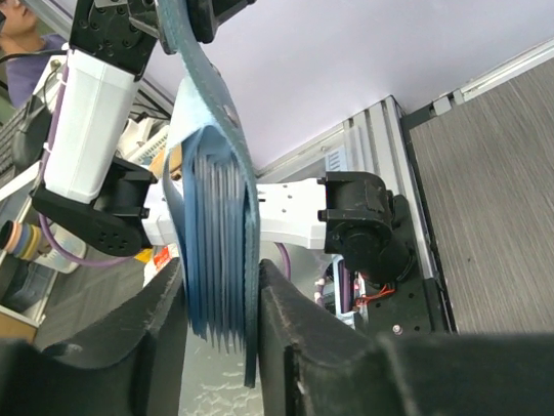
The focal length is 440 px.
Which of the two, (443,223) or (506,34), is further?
(506,34)

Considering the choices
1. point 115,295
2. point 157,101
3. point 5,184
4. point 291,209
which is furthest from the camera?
point 115,295

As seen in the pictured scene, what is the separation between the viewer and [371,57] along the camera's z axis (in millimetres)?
692

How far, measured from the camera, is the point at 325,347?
7.5 cm

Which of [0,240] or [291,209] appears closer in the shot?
[291,209]

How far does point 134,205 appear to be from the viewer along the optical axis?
0.464 metres

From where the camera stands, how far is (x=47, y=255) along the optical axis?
3264mm

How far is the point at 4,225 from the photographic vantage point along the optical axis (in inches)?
131.43

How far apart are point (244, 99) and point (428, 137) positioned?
30.0 cm

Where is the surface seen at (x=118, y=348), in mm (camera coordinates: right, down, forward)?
(-26, 23, 70)

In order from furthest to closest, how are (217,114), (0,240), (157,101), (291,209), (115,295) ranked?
(0,240), (115,295), (157,101), (291,209), (217,114)

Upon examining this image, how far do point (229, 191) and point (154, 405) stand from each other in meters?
0.057

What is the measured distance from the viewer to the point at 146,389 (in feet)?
0.226

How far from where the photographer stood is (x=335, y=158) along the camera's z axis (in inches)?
29.35

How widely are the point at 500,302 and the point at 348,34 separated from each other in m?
0.420

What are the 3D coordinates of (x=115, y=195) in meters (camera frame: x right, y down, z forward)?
(-0.174, -0.014, 0.461)

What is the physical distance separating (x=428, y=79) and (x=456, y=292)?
0.372 metres

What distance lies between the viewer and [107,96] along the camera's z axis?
1.147 ft

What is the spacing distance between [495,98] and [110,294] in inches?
105.30

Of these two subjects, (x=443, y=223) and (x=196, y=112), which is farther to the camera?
(x=443, y=223)

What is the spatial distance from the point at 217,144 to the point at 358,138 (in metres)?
0.640

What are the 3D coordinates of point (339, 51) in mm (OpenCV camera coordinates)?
(92, -236, 685)

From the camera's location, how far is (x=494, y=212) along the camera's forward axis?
1.687ft
